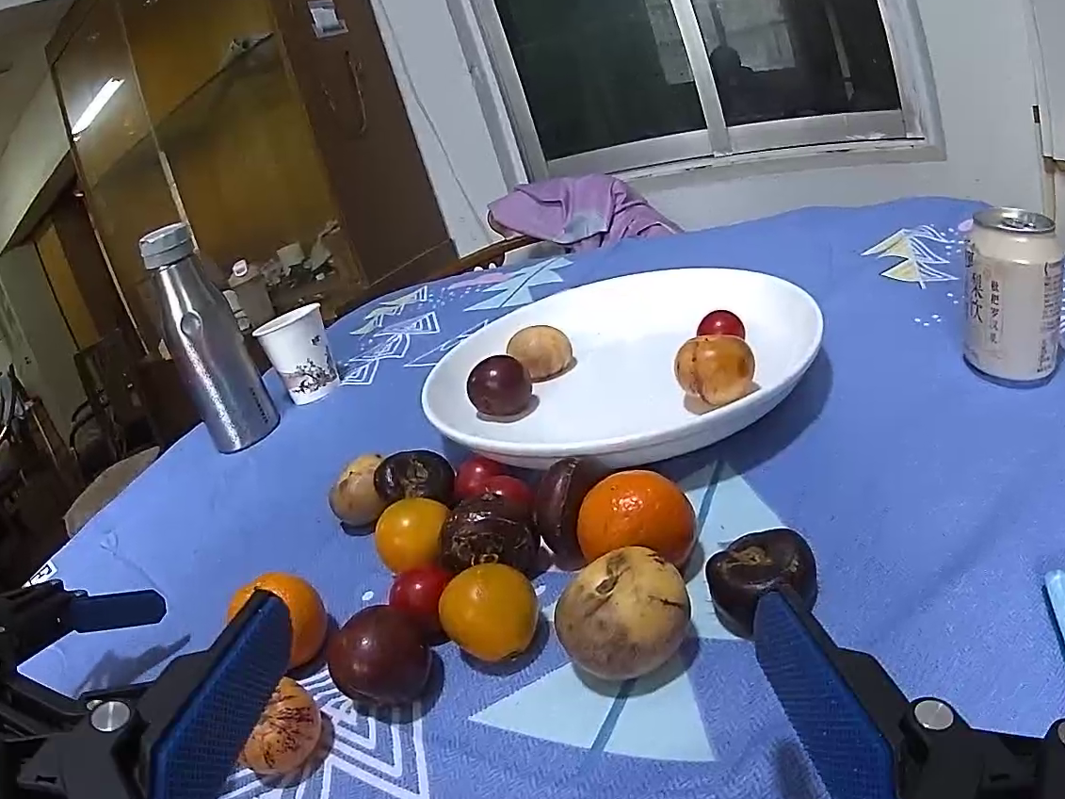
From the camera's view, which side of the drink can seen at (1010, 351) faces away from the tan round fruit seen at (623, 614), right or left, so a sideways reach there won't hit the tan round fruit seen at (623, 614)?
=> right
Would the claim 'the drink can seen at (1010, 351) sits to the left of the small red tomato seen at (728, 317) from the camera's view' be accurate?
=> no
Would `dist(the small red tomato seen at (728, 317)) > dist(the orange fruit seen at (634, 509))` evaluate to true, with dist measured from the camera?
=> yes
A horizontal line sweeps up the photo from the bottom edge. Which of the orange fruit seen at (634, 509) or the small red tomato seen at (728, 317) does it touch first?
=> the orange fruit
